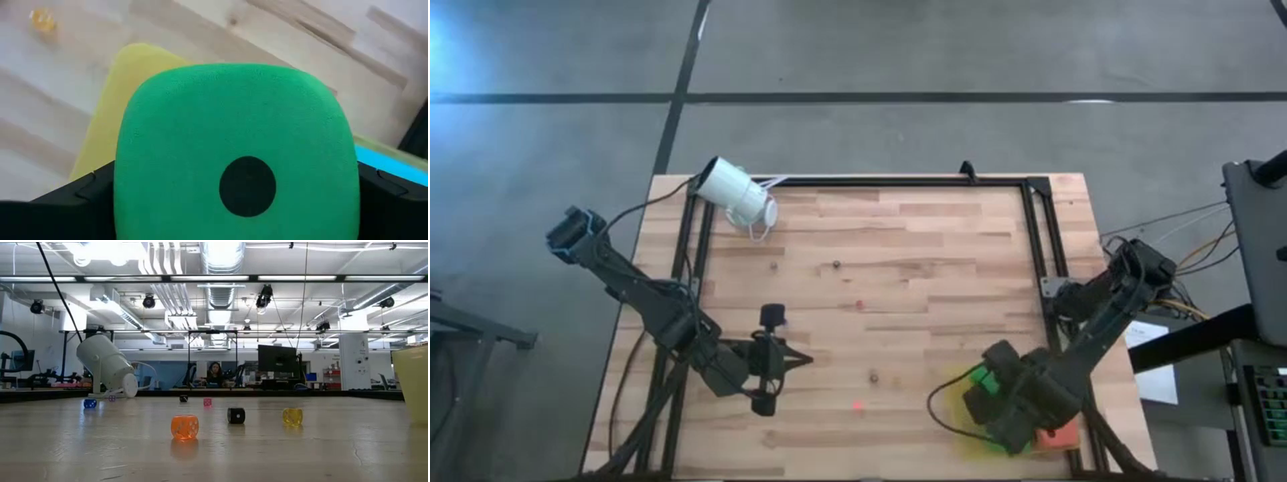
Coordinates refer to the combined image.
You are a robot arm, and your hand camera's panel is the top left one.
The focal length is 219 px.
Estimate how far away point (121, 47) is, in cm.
20.8
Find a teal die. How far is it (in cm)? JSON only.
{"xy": [180, 146], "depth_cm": 6.2}
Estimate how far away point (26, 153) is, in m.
0.215
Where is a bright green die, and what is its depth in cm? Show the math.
Location: (233, 153)
Edges: (117, 151), (354, 151)
Size in pixels = 354 - 117 = 237 px
True size ~ 7.0 cm
Depth = focal length * true size / size in pixels = 219 * 7.0 / 237 = 6.5 cm
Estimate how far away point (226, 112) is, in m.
0.063
